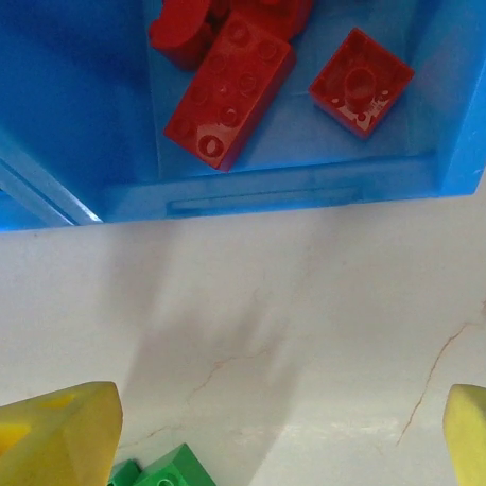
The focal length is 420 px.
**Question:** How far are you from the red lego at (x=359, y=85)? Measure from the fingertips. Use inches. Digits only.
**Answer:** 5.5

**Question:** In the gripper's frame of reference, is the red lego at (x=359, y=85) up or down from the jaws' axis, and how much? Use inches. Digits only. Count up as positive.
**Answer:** +2.2

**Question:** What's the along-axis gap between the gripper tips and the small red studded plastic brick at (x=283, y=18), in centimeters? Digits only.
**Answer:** 13.6

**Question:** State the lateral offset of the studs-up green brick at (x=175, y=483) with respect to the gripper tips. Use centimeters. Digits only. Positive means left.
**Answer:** +5.5

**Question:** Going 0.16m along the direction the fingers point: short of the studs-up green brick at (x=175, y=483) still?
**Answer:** No

